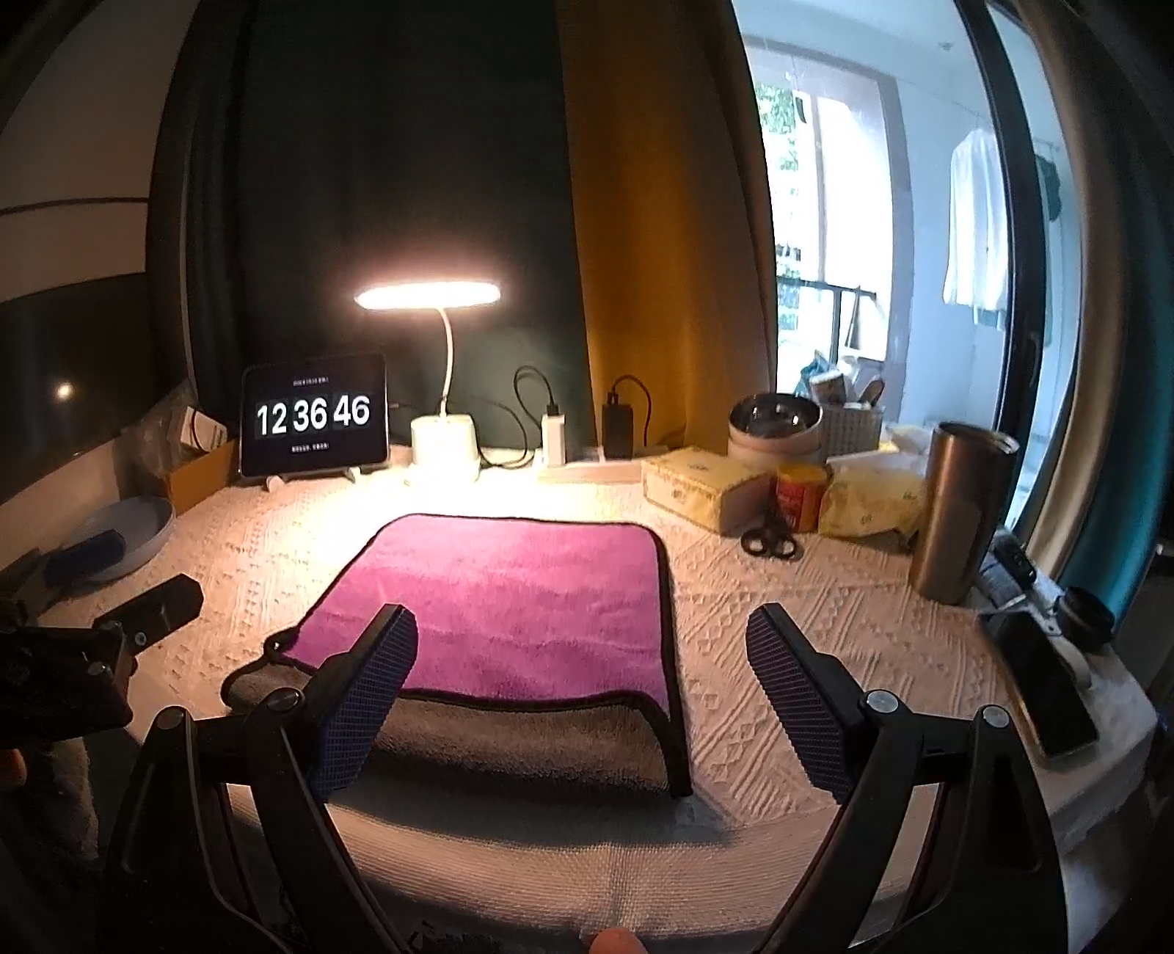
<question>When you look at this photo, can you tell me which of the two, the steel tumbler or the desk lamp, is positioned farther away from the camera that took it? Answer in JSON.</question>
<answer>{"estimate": "desk lamp"}</answer>
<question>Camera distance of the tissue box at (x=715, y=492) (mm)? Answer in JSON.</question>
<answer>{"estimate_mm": 443}</answer>
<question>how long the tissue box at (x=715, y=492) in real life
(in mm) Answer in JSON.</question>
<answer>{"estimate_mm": 148}</answer>
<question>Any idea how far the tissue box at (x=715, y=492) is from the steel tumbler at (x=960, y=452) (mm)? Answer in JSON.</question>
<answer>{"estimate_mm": 245}</answer>
